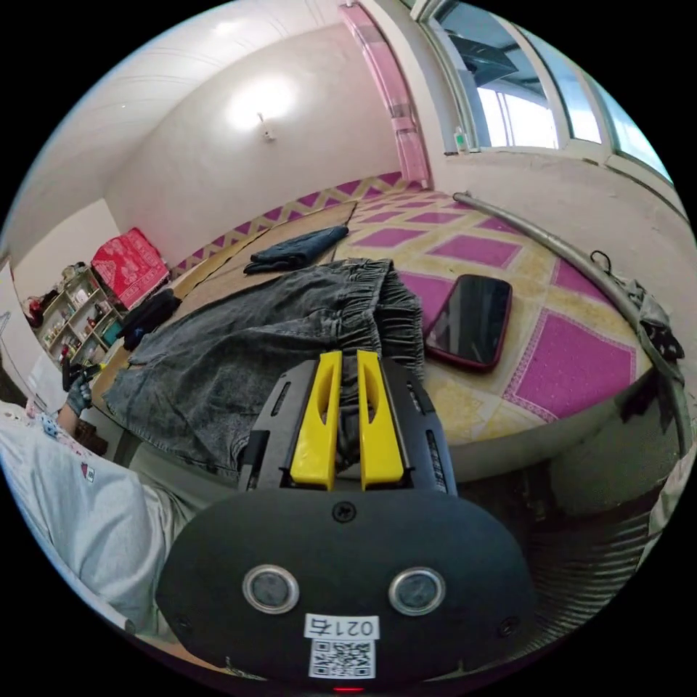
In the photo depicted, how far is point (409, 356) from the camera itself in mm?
276

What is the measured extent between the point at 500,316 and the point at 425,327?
129 millimetres

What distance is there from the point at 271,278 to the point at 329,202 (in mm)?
1879

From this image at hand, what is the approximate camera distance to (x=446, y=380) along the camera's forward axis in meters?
0.259

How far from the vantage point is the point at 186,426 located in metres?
0.322

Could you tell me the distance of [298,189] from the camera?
1.804 metres

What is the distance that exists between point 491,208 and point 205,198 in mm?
3035

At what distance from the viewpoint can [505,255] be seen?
1.355ft

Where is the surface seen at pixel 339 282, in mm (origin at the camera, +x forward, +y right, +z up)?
(442, -26, 158)

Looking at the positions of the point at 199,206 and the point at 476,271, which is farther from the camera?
the point at 199,206

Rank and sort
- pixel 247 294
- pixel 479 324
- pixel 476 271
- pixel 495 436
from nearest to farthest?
1. pixel 495 436
2. pixel 479 324
3. pixel 476 271
4. pixel 247 294

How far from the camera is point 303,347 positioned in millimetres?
325

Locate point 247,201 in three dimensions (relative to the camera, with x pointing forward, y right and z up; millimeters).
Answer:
(1874, -1233, 1819)

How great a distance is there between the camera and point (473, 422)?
21.4 cm

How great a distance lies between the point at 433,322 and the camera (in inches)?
12.33

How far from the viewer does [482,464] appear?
0.673 ft

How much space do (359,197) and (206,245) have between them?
220.8 cm

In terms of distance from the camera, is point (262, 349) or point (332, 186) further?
point (332, 186)

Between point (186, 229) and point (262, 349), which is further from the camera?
point (186, 229)

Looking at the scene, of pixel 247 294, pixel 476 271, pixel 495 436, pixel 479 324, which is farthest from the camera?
pixel 247 294

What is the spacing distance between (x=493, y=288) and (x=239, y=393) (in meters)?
0.494

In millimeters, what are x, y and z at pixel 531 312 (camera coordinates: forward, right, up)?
(281, 326, 75)

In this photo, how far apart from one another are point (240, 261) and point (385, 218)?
3.064ft
